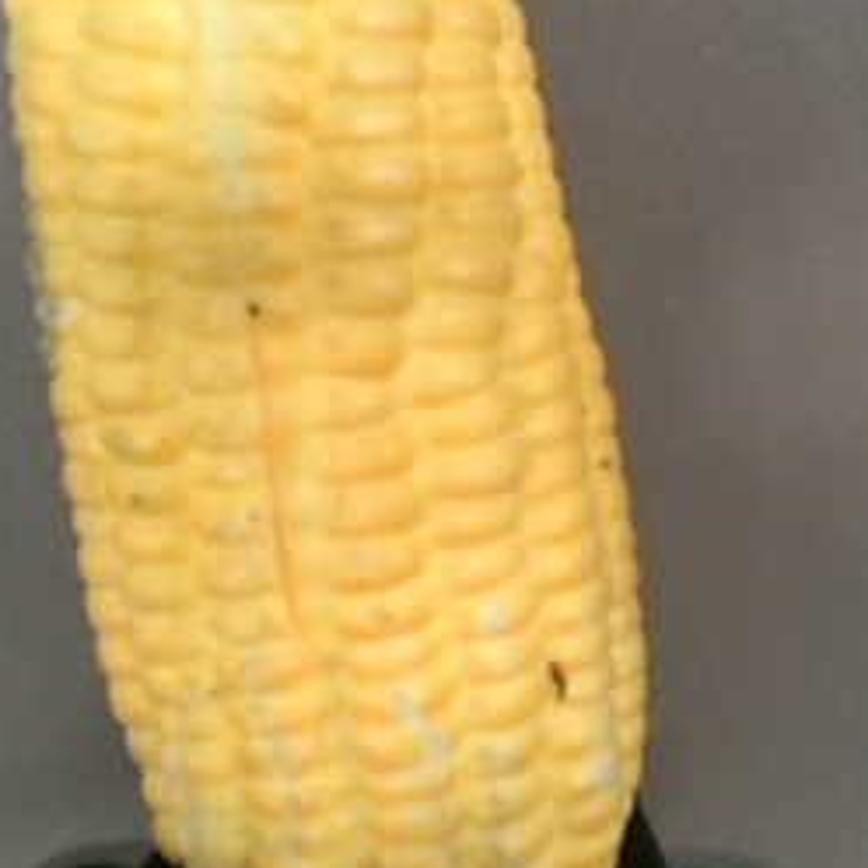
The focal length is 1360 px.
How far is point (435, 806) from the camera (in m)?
0.114
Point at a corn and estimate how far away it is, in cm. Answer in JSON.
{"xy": [334, 400], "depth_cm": 10.9}
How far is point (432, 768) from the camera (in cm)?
11.4
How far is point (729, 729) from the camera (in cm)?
16.8
